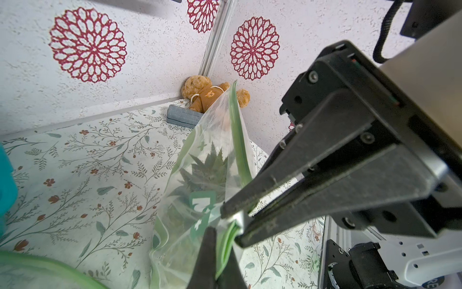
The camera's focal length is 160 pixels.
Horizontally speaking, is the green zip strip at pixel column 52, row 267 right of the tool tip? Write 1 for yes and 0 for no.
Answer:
0
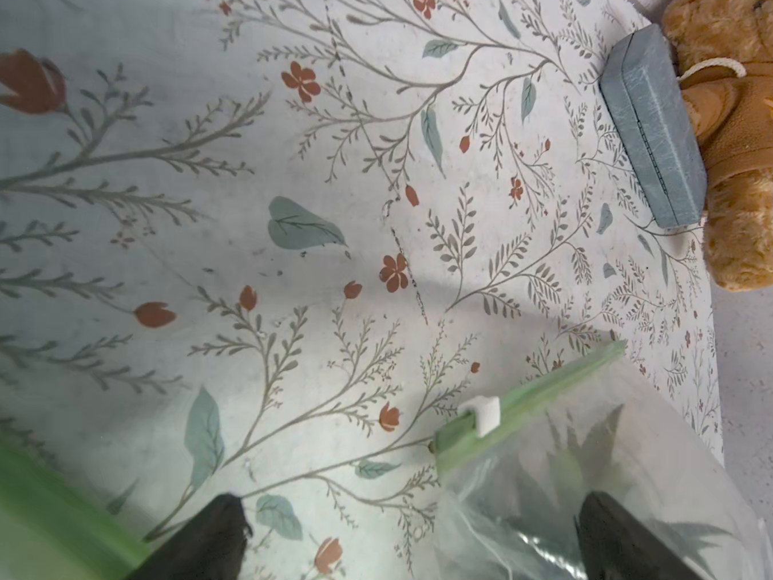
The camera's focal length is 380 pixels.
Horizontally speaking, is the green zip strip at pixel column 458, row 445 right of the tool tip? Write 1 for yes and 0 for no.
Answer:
1
